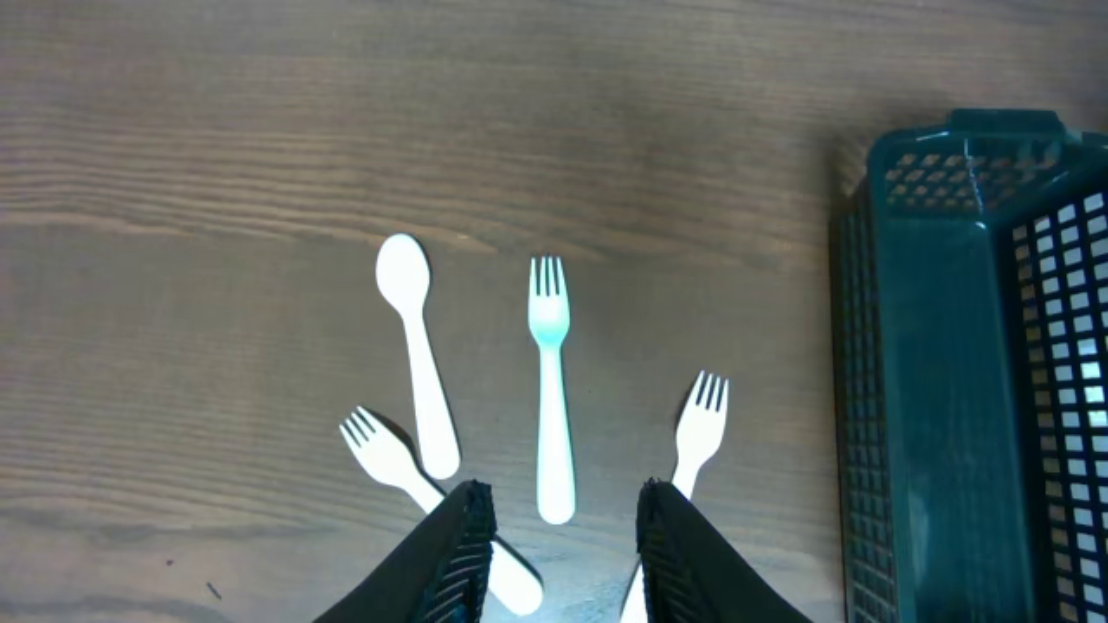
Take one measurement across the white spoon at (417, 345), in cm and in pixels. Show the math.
Actual size ≈ 15.9 cm
Edges: (395, 236), (444, 479)
Size in pixels = √((444 - 395)² + (479 - 236)²) = 248 px
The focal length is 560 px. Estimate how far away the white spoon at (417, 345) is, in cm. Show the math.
Distance from the camera = focal length · actual size / size in pixels = 560 · 15.9 / 248 = 35.9 cm
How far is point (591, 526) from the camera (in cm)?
33.2
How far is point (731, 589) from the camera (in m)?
0.060
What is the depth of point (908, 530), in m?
0.248
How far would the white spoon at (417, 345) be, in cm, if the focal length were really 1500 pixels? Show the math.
Distance from the camera = focal length · actual size / size in pixels = 1500 · 15.9 / 248 = 96.2 cm
